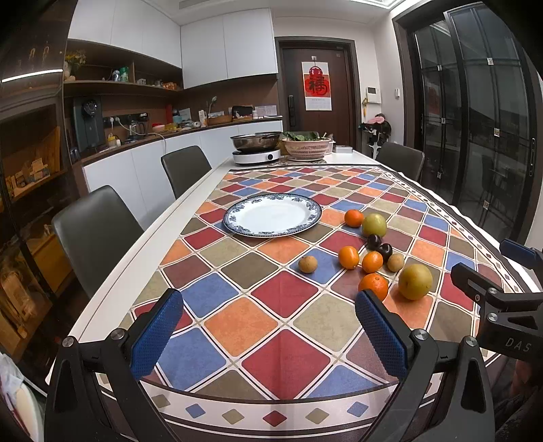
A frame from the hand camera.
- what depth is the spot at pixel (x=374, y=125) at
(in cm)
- Roughly 189.5 centimetres from the viewpoint.
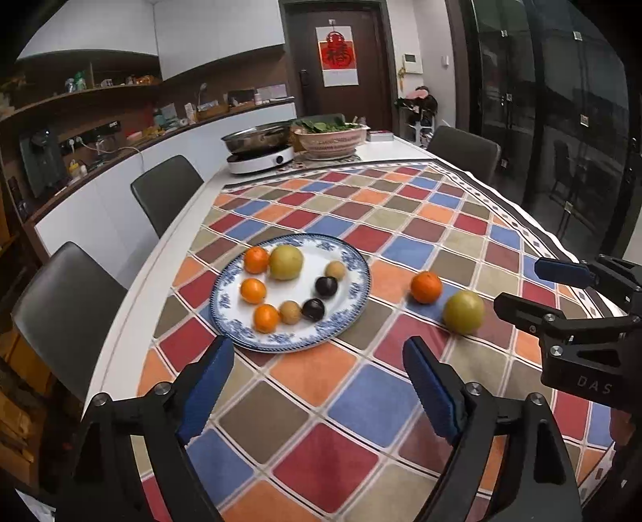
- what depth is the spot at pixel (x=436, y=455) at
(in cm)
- Roughly 14.9 centimetres from the viewpoint.
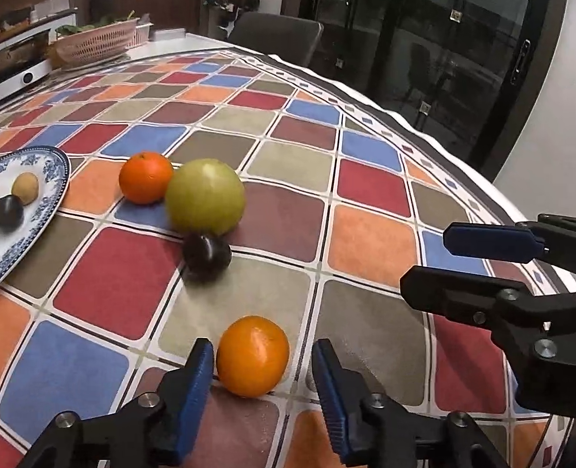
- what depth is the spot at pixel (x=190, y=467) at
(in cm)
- Roughly 8.7 centimetres from the viewpoint.
